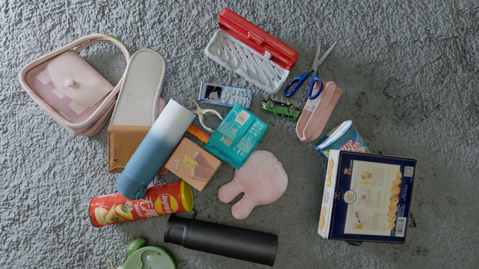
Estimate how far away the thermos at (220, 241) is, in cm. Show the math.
Edge pixels: (166, 222), (276, 252)
Physical size across the line of sight ≈ 25.2 cm
Apparent size = √((276 − 166)² + (252 − 222)²) = 114 px
Focal length ≈ 340 px
Distance = focal length × physical size / apparent size = 340 × 25.2 / 114 = 75.2 cm
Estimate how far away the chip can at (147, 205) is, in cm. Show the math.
Edge pixels: (88, 213), (192, 194)
Physical size across the line of sight ≈ 23.2 cm
Apparent size = √((192 − 88)² + (213 − 194)²) = 106 px
Distance = focal length × physical size / apparent size = 340 × 23.2 / 106 = 74.4 cm
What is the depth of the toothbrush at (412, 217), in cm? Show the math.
Edge pixels: (381, 151), (413, 227)
Physical size across the line of sight ≈ 19.0 cm
Apparent size = √((413 − 381)² + (227 − 151)²) = 82 px
Distance = focal length × physical size / apparent size = 340 × 19.0 / 82 = 78.8 cm
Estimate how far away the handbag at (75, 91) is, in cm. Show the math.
Edge pixels: (119, 39), (46, 113)
Physical size across the line of sight ≈ 24.0 cm
Apparent size = √((119 − 46)² + (113 − 39)²) = 104 px
Distance = focal length × physical size / apparent size = 340 × 24.0 / 104 = 78.5 cm
